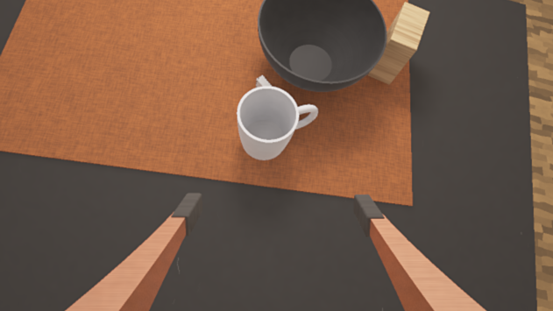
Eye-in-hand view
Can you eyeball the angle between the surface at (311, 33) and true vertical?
Around 46 deg
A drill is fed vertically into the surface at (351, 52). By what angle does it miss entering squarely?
Around 50 deg
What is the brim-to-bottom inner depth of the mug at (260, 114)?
Around 3.5 inches
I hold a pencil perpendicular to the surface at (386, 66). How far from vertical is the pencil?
Around 90 deg
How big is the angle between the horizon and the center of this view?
Around 71 deg
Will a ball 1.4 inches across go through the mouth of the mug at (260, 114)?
Yes
